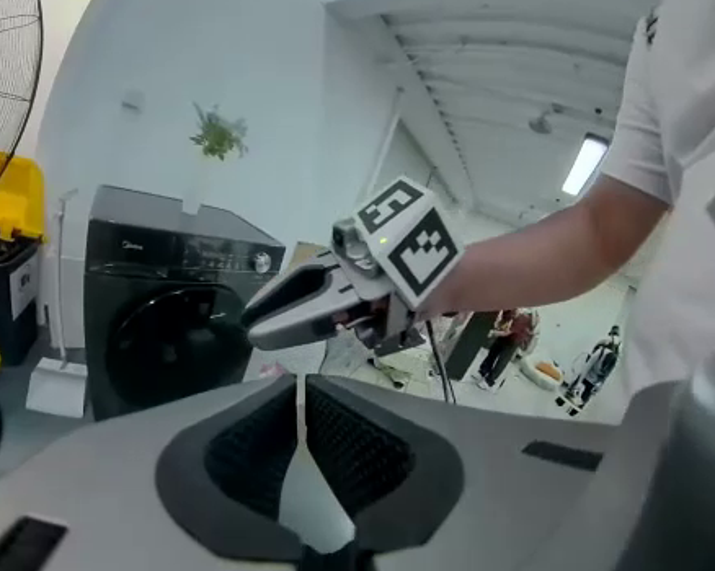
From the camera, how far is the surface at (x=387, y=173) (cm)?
259.7 cm.
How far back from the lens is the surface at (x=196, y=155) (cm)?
62.8 cm.
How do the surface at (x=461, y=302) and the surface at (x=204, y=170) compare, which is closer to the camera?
The surface at (x=461, y=302).
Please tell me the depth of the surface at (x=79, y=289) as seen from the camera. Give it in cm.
68.0 cm.
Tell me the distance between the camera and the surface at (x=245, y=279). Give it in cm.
70.8 cm.
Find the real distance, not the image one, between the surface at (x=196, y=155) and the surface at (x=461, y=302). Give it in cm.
85.3 cm.
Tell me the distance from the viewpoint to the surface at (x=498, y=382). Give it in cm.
353.7 cm.
